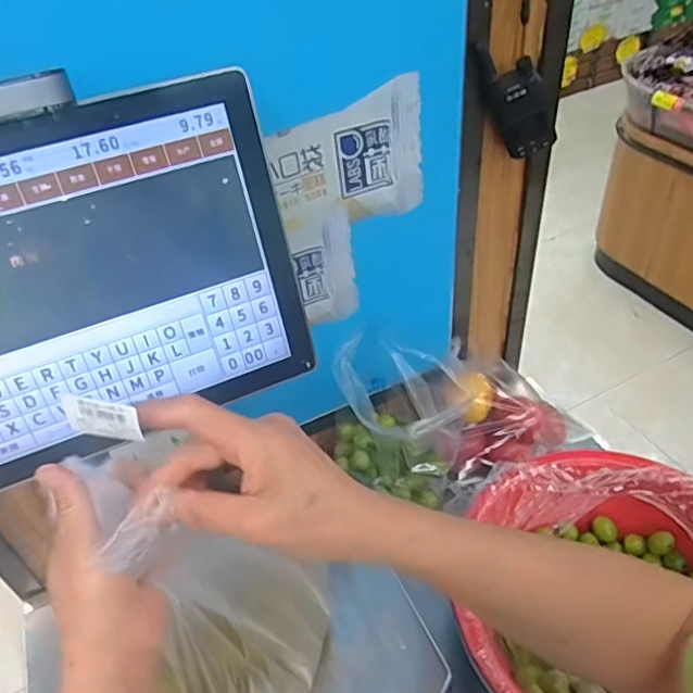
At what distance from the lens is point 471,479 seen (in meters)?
0.84

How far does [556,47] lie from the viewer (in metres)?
0.66

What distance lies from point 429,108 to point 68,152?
1.192 feet

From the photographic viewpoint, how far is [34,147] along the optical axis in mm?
437

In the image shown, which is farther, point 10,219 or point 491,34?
point 491,34

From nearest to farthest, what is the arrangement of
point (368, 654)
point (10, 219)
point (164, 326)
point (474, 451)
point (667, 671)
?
point (667, 671), point (10, 219), point (164, 326), point (368, 654), point (474, 451)

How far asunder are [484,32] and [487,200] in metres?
0.20

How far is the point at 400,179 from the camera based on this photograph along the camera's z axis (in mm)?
675

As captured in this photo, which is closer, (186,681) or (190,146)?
(186,681)

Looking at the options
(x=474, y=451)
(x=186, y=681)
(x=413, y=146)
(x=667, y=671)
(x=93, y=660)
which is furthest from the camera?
(x=474, y=451)

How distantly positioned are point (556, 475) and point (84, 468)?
56.4 centimetres

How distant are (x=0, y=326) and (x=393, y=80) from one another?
42.1 centimetres

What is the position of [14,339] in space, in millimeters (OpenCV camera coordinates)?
(-260, -6, 480)

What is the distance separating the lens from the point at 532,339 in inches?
89.60

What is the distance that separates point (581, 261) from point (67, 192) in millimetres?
2219

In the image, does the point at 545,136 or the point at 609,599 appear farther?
the point at 545,136

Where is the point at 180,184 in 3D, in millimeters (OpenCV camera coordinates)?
(-132, -129, 488)

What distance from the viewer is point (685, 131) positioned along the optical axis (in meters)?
1.80

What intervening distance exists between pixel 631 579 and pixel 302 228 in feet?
1.46

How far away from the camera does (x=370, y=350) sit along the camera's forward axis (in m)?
0.80

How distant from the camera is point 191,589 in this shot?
0.39 m

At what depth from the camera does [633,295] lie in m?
2.25

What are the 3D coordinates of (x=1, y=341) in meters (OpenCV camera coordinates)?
(-0.269, -0.004, 0.477)
